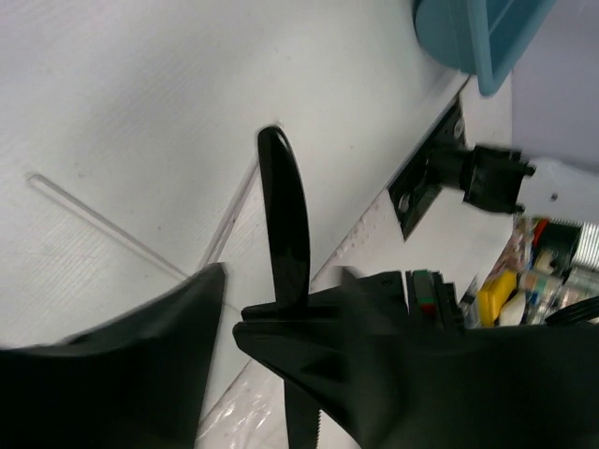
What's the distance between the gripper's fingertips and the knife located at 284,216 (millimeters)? About 28 mm.
